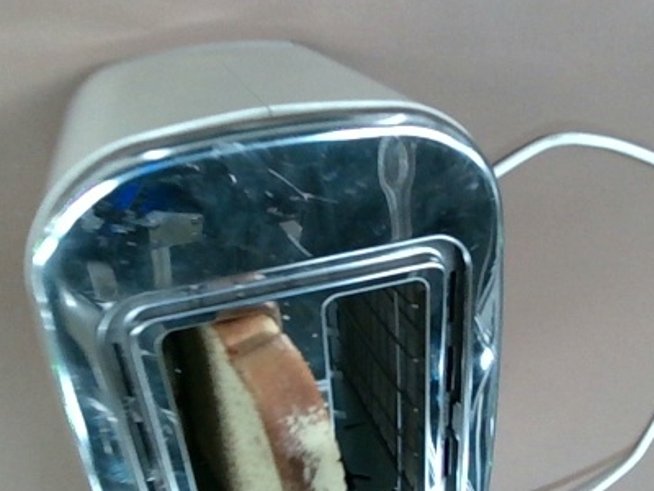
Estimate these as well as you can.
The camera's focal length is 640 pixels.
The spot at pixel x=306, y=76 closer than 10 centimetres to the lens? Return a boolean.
false
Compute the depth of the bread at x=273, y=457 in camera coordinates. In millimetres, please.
roughly 172 millimetres
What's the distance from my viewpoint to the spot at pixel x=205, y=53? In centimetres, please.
roughly 31.3 centimetres
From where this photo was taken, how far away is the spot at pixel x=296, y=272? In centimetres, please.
roughly 19.4 centimetres
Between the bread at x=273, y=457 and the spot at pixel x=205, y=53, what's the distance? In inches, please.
roughly 8.3 inches
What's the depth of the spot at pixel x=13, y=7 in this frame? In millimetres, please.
roughly 305 millimetres
